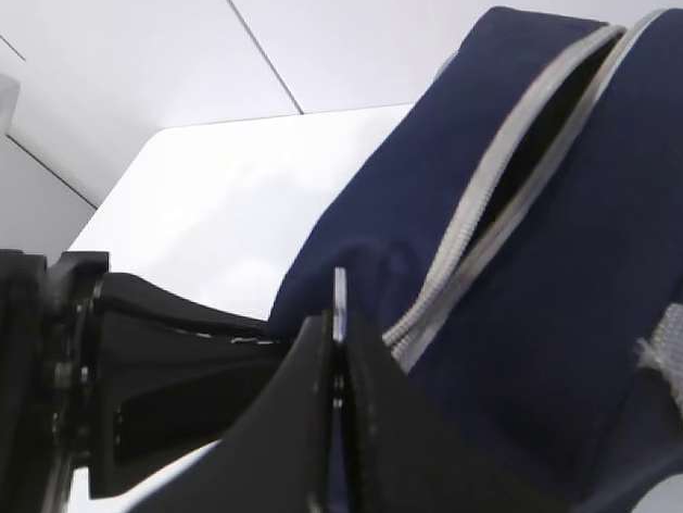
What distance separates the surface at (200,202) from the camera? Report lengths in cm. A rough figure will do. By my estimate, the surface at (200,202) is 66 centimeters from the camera.
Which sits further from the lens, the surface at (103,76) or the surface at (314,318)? Of the surface at (314,318) and the surface at (103,76), the more distant from the viewpoint is the surface at (103,76).
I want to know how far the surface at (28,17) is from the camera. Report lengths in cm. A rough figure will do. From the viewpoint of this photo, the surface at (28,17) is 72 centimeters away.
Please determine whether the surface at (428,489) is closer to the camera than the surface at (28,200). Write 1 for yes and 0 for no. 1
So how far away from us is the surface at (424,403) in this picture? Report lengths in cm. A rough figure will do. The surface at (424,403) is at a depth of 8 centimeters.
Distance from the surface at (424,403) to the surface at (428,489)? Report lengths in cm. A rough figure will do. As the crow flies, the surface at (428,489) to the surface at (424,403) is 2 centimeters.
